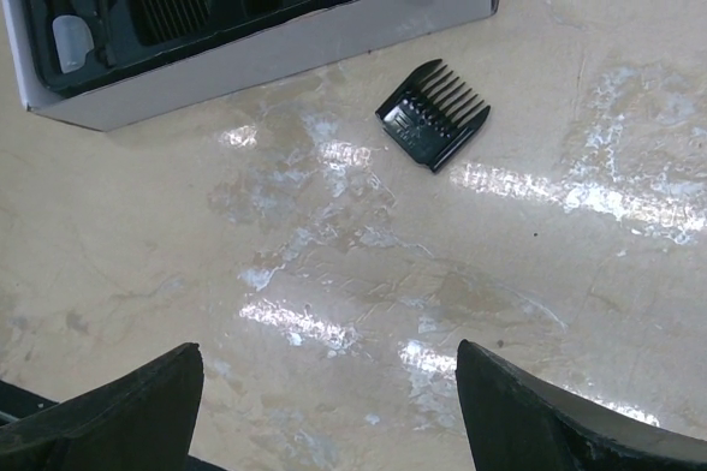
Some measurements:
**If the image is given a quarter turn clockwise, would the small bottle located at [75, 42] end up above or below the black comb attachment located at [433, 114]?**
Above.

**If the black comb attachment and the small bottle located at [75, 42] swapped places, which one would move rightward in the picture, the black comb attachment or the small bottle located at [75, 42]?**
The small bottle.

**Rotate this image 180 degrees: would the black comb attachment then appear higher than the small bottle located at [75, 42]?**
Yes.

